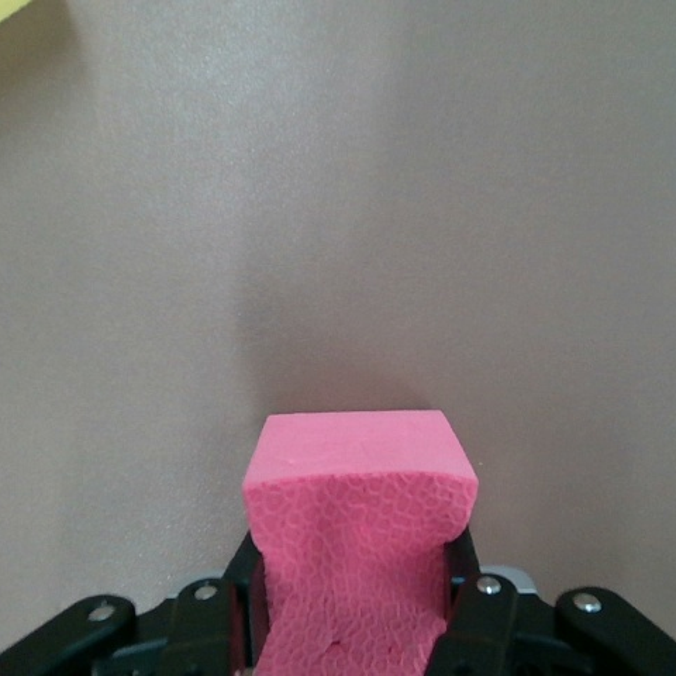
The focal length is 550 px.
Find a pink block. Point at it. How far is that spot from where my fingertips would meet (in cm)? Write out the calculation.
Where the fingertips would meet: at (360, 538), depth ≈ 16.4 cm
Pink block: at (357, 499), depth ≈ 13.2 cm
Forward = object depth − fingertip depth = 13.2 − 16.4 = -3.2 cm
Right of the fingertips ≈ 0.1 cm
Down from the fingertips ≈ -2.1 cm
Total distance = √(forward² + right² + down²) = √((-3.2)² + 0.1² + (-2.1)²) = 3.8 cm
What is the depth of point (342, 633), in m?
0.134
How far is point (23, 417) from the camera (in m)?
0.177
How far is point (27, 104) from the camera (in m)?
0.168
